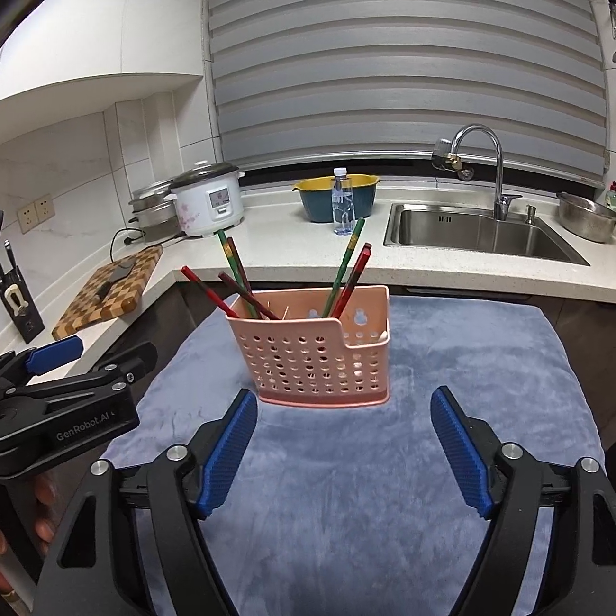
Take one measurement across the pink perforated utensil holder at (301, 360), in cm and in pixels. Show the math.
Physical span ≈ 15.8 cm
Opposite edges: (307, 288), (311, 407)
Span in pixels = √((311 − 307)² + (407 − 288)²) = 119 px
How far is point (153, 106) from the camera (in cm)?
82.2
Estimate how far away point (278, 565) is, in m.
0.209
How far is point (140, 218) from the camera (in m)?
0.889
